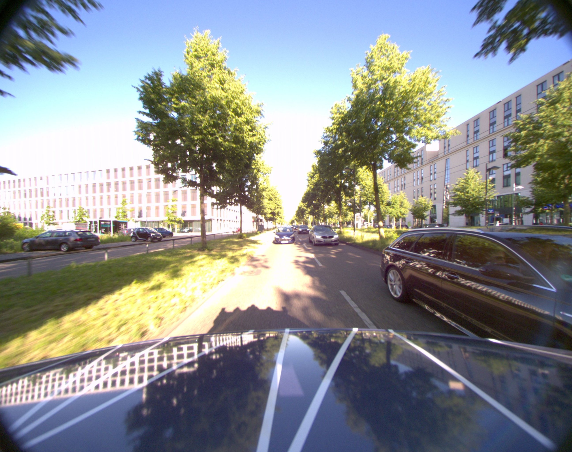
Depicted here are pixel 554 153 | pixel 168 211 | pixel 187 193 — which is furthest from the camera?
pixel 187 193

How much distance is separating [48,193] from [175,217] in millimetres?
52767

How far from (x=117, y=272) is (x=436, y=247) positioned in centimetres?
890

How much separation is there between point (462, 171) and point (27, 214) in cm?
12511

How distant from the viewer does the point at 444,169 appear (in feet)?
177

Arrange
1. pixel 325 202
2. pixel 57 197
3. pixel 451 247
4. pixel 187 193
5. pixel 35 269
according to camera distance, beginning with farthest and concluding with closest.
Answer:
1. pixel 57 197
2. pixel 187 193
3. pixel 325 202
4. pixel 35 269
5. pixel 451 247

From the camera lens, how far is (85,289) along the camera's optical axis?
4967 mm

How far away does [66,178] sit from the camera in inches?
2281

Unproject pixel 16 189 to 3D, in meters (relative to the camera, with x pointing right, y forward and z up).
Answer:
(-86.69, 64.40, 12.35)

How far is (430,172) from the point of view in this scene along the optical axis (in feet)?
194

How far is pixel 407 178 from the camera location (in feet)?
232

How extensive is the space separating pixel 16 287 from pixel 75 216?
59679 millimetres

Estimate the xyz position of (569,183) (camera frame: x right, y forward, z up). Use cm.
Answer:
(1569, 1117, 247)

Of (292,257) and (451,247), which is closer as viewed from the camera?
(451,247)

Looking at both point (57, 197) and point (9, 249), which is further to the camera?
point (57, 197)

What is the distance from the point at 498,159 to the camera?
3988 centimetres

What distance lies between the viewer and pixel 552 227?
2294 cm

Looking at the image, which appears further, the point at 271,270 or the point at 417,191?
the point at 417,191

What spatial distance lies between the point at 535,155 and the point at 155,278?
21.3m

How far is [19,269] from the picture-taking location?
28.6 ft

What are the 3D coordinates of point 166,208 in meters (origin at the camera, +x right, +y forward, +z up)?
(-24.44, 40.69, 4.04)

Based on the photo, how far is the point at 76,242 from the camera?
1367cm

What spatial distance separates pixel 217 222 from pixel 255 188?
29.2 m
